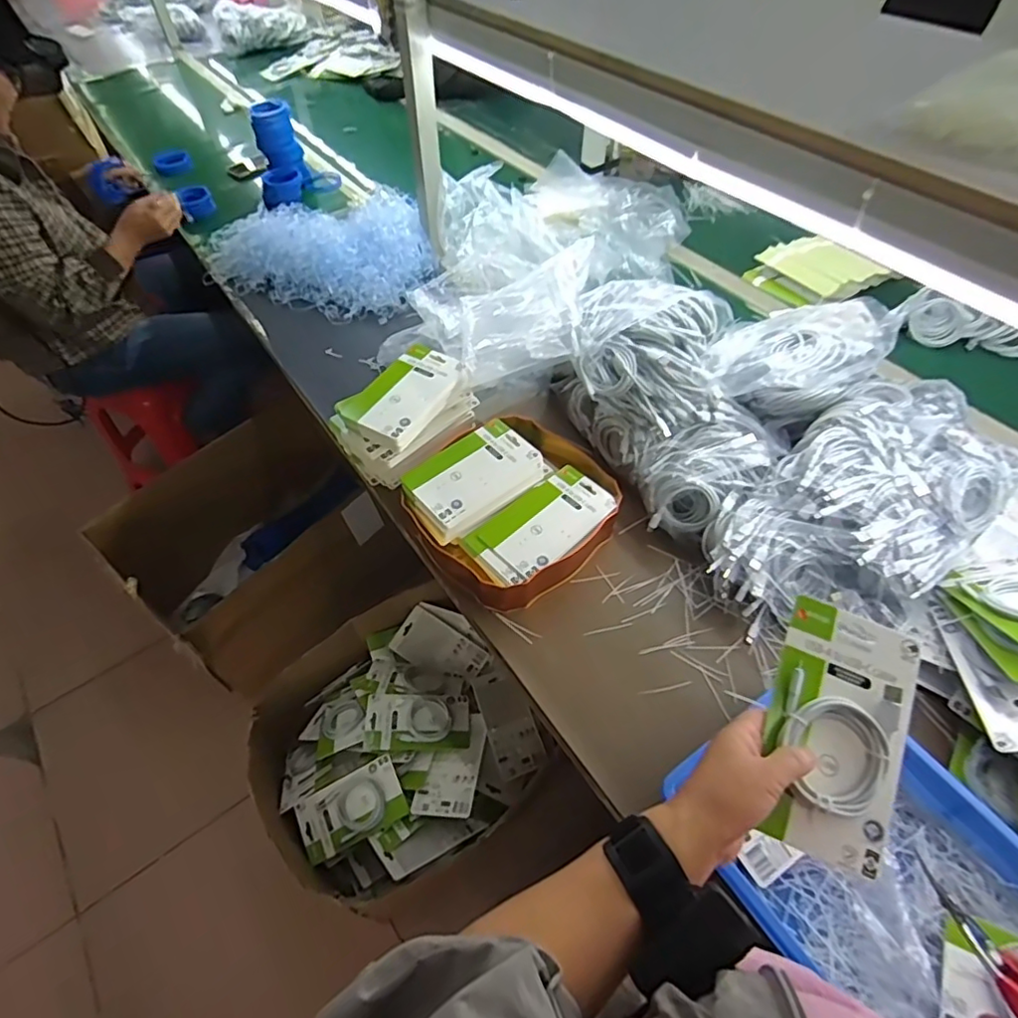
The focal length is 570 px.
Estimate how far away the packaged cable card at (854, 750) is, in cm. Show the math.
Edges: (863, 616), (809, 857)
Real size ≈ 18.4 cm
Size in pixels = √((863 − 809)² + (857 − 616)²) = 247 px
Distance = focal length × real size ÷ size in pixels = 570 × 18.4 ÷ 247 = 42.5 cm
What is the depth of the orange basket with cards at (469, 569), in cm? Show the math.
Edges: (435, 571), (593, 458)
Real size ≈ 27.6 cm
Size in pixels = √((593 − 435)² + (571 − 458)²) = 194 px
Distance = focal length × real size ÷ size in pixels = 570 × 27.6 ÷ 194 = 81.1 cm
